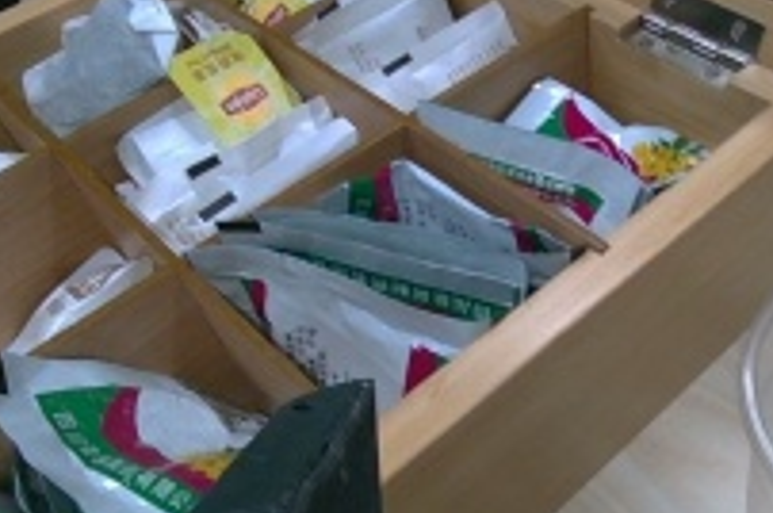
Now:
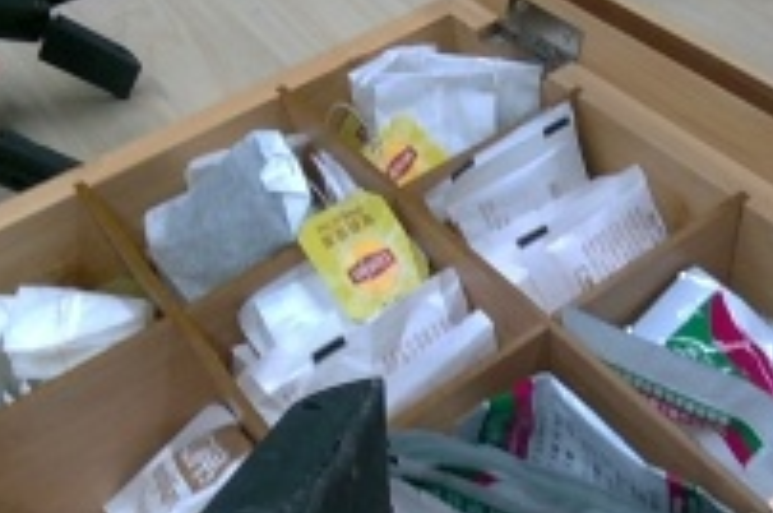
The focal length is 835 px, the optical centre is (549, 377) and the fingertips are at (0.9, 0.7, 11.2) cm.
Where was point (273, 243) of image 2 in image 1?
[146, 80]
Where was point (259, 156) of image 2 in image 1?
[126, 2]
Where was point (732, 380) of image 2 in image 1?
[573, 148]
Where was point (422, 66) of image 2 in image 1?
out of view
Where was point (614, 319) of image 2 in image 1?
[467, 111]
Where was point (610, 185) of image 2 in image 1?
[471, 21]
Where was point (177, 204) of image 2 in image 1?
[53, 62]
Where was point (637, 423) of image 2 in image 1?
[485, 189]
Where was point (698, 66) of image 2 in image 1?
out of view
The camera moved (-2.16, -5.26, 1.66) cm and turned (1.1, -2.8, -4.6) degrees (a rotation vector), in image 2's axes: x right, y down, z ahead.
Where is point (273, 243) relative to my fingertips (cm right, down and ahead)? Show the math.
In image 1: (146, 80)
Lens distortion: small
Corrected for the turn = (146, 80) rotated by (-1.1, 2.8, 4.6) degrees = (221, 75)
Shift in y = 75 − 243 = -168 px
Pixels from centre = 75 − 377 = -302 px
Depth = (focal length × move down − pixels from centre × move ahead) ÷ shift = (835 × (-5.26) − (-302) × 1.66) ÷ (-168) = (-4392.1 − (-501.32)) ÷ (-168) = -3890.78 ÷ (-168) = 23.2 cm
Right of the camera = (x − centre x) × depth ÷ focal length = (273 − 549) × 23.2 ÷ 835 = -7.7 cm
Down from the camera = (y − centre y) × depth ÷ focal length = (243 − 377) × 23.2 ÷ 835 = -3.7 cm
Offset = (right, down, depth) − fingertips = (-7.7, -3.7, 23.2) − (0.9, 0.7, 11.2) = (-8.6, -4.4, 12.0) cm
If I closed now, would that point be between the fingertips? no
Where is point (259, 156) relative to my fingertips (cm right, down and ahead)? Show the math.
In image 1: (126, 2)
Lens distortion: small
Corrected for the turn = (126, 2) rotated by (-1.1, 2.8, 4.6) degrees = (209, -1)
Shift in y = -1 − 156 = -157 px
Pixels from centre = -1 − 377 = -378 px
Depth = (focal length × move down − pixels from centre × move ahead) ÷ shift = (835 × (-5.26) − (-378) × 1.66) ÷ (-157) = (-4392.1 − (-627.48)) ÷ (-157) = -3764.62 ÷ (-157) = 24.0 cm
Right of the camera = (x − centre x) × depth ÷ focal length = (259 − 549) × 24.0 ÷ 835 = -8.3 cm
Down from the camera = (y − centre y) × depth ÷ focal length = (156 − 377) × 24.0 ÷ 835 = -6.4 cm
Offset = (right, down, depth) − fingertips = (-8.3, -6.4, 24.0) − (0.9, 0.7, 11.2) = (-9.2, -7.1, 12.8) cm
If I closed now, would that point be between the fingertips? no
